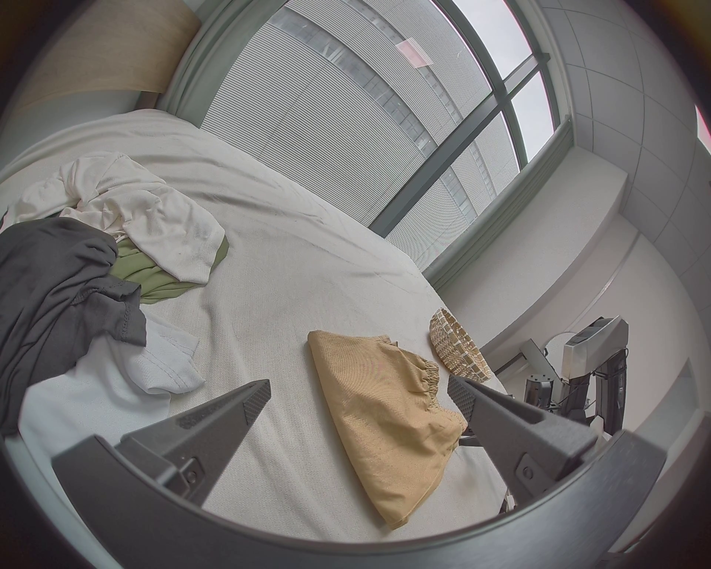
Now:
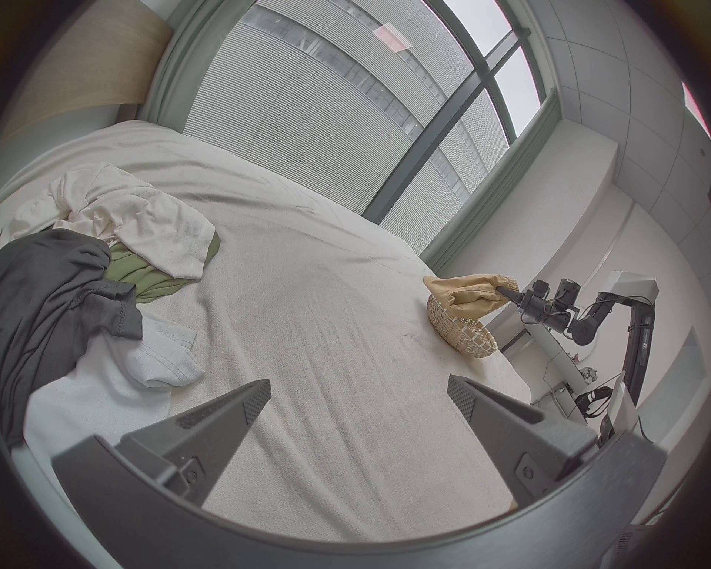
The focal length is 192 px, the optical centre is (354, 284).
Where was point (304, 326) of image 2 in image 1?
[305, 340]
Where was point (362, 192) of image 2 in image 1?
[371, 204]
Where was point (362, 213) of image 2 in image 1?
[369, 226]
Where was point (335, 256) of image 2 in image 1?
[340, 269]
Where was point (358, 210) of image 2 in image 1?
[365, 222]
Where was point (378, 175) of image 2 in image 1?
[389, 189]
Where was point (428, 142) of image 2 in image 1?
[441, 160]
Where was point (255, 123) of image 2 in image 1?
[273, 126]
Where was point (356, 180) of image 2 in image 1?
[366, 192]
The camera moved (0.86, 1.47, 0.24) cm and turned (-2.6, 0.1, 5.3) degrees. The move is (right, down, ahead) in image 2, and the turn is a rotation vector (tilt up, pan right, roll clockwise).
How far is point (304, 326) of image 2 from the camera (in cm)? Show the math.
In image 1: (305, 340)
Lens distortion: small
With the camera's turn undone = (305, 340) rotated by (2.6, -0.1, -5.3) degrees = (310, 335)
Parallax in y = 335 − 326 = 9 px, too small to triangulate
Estimated depth ≈ 27.0 cm
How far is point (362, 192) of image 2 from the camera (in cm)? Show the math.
In image 1: (371, 204)
Lens distortion: small
With the camera's turn undone = (371, 204) rotated by (2.6, -0.1, -5.3) degrees = (363, 192)
Parallax in x = 363 − 362 = 1 px, too small to triangulate
Estimated depth ≈ 132.4 cm
